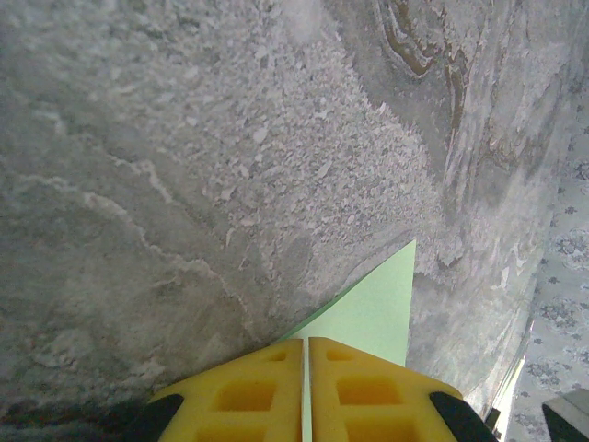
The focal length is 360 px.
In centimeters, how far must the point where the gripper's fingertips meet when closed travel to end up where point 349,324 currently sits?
2.7

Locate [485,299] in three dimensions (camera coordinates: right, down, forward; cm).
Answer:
(13.9, 5.8, 26.7)

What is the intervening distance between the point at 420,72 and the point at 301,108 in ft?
0.189

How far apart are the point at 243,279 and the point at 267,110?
1.38 inches

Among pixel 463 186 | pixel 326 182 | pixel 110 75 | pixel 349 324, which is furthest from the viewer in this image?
pixel 463 186

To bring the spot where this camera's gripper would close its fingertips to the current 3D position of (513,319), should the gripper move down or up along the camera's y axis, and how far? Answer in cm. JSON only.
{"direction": "down", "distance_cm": 7.7}

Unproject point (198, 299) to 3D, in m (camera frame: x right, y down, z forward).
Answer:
(-0.019, 0.015, 0.069)

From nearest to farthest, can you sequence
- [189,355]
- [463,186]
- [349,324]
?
[189,355], [349,324], [463,186]

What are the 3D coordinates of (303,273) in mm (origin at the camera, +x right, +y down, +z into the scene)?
(1, 13, 92)

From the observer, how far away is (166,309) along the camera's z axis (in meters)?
0.064

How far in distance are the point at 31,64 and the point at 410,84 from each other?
3.93 inches

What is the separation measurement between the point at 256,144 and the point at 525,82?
0.710ft

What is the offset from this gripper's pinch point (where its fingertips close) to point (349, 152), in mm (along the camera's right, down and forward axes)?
(12, -53, 3)

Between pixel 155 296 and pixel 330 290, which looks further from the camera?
pixel 330 290

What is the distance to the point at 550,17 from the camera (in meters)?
0.228

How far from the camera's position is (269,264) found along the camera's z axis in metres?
0.082

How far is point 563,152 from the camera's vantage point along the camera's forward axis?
0.420 meters

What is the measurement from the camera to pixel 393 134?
0.365ft

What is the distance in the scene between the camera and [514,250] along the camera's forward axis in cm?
31.5

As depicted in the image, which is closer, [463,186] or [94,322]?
[94,322]

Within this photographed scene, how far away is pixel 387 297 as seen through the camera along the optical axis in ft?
0.439

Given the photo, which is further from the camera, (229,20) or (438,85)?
(438,85)

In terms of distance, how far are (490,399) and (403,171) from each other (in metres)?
0.411

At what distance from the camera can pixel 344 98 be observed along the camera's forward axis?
8.9 centimetres

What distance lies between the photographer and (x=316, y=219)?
9.1 cm

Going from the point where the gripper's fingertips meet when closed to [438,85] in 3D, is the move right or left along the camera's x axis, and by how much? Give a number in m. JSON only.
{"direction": "right", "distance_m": 0.048}

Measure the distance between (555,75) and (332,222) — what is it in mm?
291
